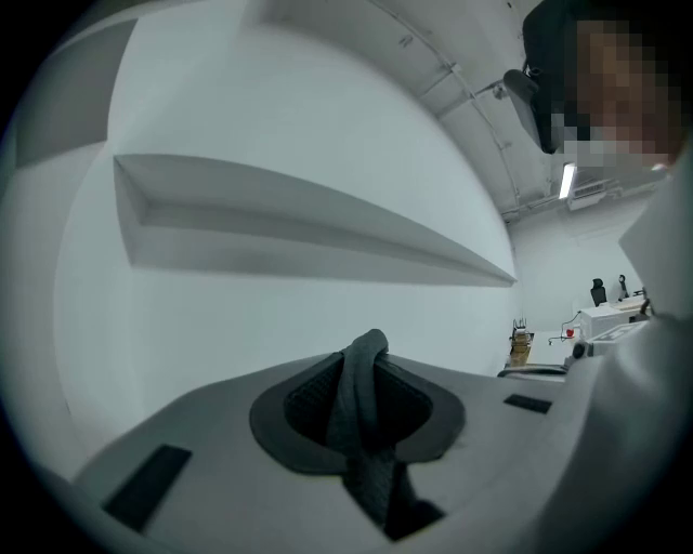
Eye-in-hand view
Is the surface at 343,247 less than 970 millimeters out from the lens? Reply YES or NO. YES
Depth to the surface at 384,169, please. approximately 370 millimeters
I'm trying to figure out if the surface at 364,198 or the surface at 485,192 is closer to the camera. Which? the surface at 364,198
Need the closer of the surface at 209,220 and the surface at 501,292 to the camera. the surface at 209,220
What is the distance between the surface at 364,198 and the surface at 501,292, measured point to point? approximately 2608 millimeters
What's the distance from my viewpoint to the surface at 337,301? approximately 412 millimeters
